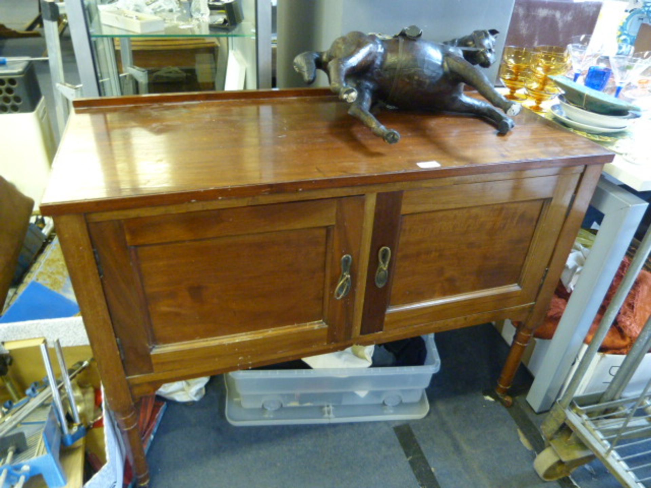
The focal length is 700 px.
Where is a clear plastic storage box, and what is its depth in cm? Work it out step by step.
Location: (331, 394)
Endpoints: (228, 402), (429, 382)
Size in pixels = sqrt((429 - 228)**2 + (402 - 382)**2) = 202 px
True size ~ 52.2 cm
Depth = focal length * true size / size in pixels = 700 * 52.2 / 202 = 180.9 cm
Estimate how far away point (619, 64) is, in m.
1.845
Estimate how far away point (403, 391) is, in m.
1.849
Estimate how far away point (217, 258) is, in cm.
133.0
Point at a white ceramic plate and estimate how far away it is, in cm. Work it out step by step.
Location: (595, 116)
Endpoints: (560, 105), (629, 123)
Size in pixels = sqrt((629 - 560)**2 + (123 - 105)**2) = 71 px
True size ~ 16.5 cm
Depth = focal length * true size / size in pixels = 700 * 16.5 / 71 = 162.7 cm
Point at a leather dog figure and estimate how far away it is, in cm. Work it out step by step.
Location: (411, 76)
Endpoints: (293, 64), (520, 107)
Size in pixels = sqrt((520 - 293)**2 + (107 - 64)**2) = 231 px
True size ~ 48.9 cm
Depth = focal length * true size / size in pixels = 700 * 48.9 / 231 = 148.2 cm
